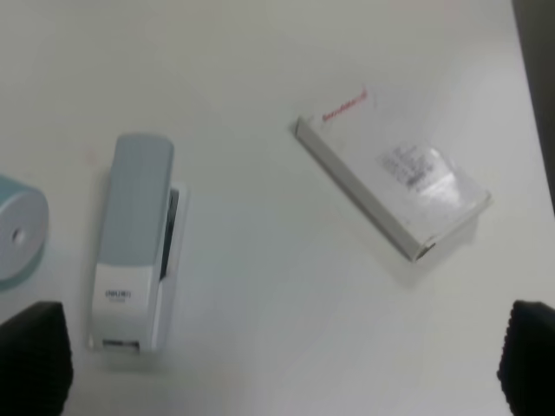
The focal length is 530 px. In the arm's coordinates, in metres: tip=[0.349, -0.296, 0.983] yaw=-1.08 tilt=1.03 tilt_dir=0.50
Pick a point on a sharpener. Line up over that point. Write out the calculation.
Sharpener: at (18, 237)
Where the gripper would land: below the picture
Gap right in the picture ≈ -0.165 m
Gap up in the picture ≈ 0.146 m
Picture right, in the arm's axes = (cos(yaw), sin(yaw)) = (cos(-1.08), sin(-1.08)) = (0.471, -0.882)
Picture up, in the arm's axes = (-sin(yaw), cos(yaw)) = (0.882, 0.471)
Move = gap right × picture right + gap up × picture up = -0.165 × (0.471, -0.882) + 0.146 × (0.882, 0.471) = (0.051, 0.214) m
Goal = tip + move = (0.349, -0.296) + (0.051, 0.214) = (0.400, -0.082) m
Distance to move = √(0.051² + 0.214²) = 0.220 m
Lined up already (within 0.02 m)? 0.220 ≥ 0.02, so no
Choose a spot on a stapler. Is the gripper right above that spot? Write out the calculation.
Stapler: at (134, 240)
Where the gripper would land: below the picture
Gap right in the picture ≈ -0.089 m
Gap up in the picture ≈ 0.139 m
Picture right, in the arm's axes = (cos(yaw), sin(yaw)) = (cos(-1.08), sin(-1.08)) = (0.471, -0.882)
Picture up, in the arm's axes = (-sin(yaw), cos(yaw)) = (0.882, 0.471)
Move = gap right × picture right + gap up × picture up = -0.089 × (0.471, -0.882) + 0.139 × (0.882, 0.471) = (0.081, 0.144) m
Goal = tip + move = (0.349, -0.296) + (0.081, 0.144) = (0.430, -0.152) m
Distance to move = √(0.081² + 0.144²) = 0.165 m
Lined up (within 0.02 m)? 0.165 ≥ 0.02, so no
